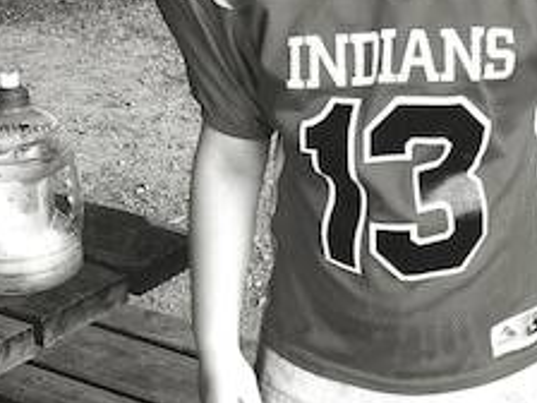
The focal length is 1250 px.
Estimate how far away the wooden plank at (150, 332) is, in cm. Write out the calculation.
Edges: (95, 319), (194, 350)
Actual span ≈ 21.9 cm
Span in the image = √((194 − 95)² + (350 − 319)²) = 104 px
Distance = focal length × actual span ÷ span in the image = 1250 × 21.9 ÷ 104 = 263.2 cm
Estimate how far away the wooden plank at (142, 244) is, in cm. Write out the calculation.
Edges: (83, 228), (186, 268)
Actual span ≈ 19.1 cm
Span in the image = √((186 − 83)² + (268 − 228)²) = 110 px
Distance = focal length × actual span ÷ span in the image = 1250 × 19.1 ÷ 110 = 217.0 cm
